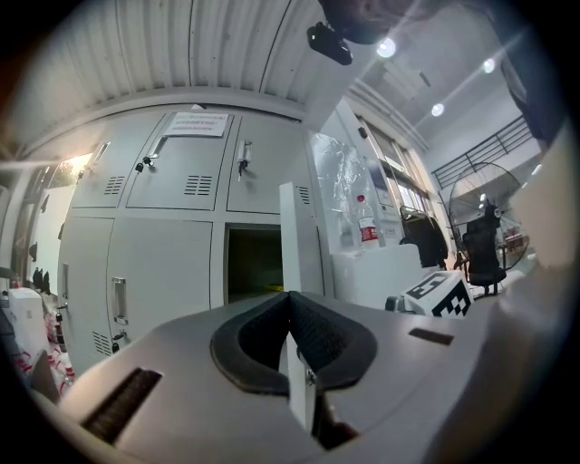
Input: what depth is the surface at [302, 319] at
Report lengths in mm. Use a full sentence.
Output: The z-distance from the camera to the surface at [302, 319] is 89 millimetres.
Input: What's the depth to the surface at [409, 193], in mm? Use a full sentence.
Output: The camera is separated from the surface at [409, 193] by 2518 millimetres.
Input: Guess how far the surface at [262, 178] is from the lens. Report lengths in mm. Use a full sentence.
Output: The surface at [262, 178] has a depth from the camera of 387 millimetres.
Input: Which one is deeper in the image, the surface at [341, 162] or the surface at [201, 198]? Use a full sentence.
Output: Checking the surface at [201, 198] against the surface at [341, 162], the farther from the camera turns out to be the surface at [341, 162].
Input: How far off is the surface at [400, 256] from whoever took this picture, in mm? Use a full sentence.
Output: The range from the camera to the surface at [400, 256] is 442 millimetres.
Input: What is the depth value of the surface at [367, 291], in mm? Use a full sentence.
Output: The photo places the surface at [367, 291] at a depth of 334 millimetres.
